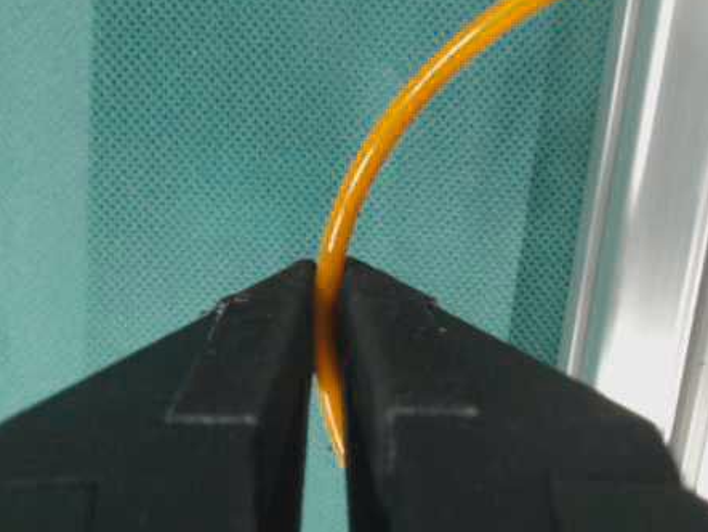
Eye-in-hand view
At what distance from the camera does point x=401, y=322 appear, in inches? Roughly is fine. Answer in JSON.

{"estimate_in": 5}

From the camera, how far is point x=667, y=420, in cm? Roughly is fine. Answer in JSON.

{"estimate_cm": 18}

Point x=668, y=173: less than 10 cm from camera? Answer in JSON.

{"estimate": false}

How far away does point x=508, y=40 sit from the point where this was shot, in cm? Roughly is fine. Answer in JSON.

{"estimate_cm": 18}

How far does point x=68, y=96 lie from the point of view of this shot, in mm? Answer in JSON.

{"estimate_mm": 185}

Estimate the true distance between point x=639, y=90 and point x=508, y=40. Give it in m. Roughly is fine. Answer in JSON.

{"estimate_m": 0.03}

